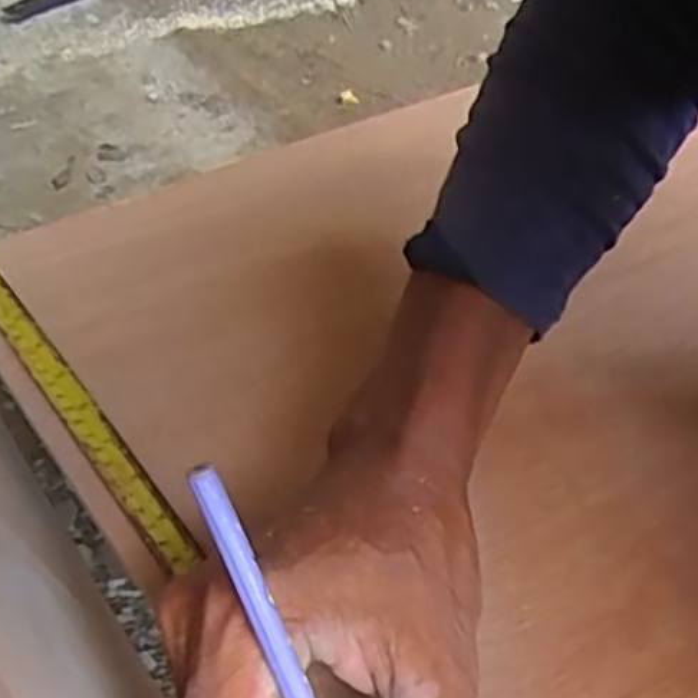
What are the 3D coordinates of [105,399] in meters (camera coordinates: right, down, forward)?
(-0.109, 0.023, 0.408)

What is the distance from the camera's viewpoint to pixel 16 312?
0.454 metres

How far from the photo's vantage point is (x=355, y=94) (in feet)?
2.871

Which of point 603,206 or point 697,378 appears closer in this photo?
point 603,206

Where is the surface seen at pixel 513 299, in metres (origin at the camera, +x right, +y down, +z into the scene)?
(0.059, -0.017, 0.321)

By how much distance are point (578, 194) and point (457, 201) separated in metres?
0.046

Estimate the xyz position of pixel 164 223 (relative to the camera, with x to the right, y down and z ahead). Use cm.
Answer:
(-10.3, -6.9, 51.2)

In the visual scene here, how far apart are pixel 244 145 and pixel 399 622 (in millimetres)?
617

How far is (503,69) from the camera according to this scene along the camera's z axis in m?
0.366

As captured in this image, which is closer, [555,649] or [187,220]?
[555,649]

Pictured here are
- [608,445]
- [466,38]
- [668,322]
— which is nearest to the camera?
[608,445]

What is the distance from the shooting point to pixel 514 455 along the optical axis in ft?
1.280

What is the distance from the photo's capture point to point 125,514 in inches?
14.27

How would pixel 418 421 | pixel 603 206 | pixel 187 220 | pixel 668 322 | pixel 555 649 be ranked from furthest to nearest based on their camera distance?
pixel 187 220, pixel 668 322, pixel 603 206, pixel 555 649, pixel 418 421

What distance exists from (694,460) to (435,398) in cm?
16.1

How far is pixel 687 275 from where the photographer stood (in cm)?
49.3

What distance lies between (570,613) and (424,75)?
710 mm

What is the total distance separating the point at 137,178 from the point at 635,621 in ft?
1.871

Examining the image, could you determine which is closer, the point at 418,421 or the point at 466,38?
the point at 418,421

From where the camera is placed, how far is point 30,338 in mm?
439

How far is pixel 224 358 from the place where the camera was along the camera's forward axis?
0.437m

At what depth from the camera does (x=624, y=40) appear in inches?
12.80

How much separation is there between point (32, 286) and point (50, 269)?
0.015 metres
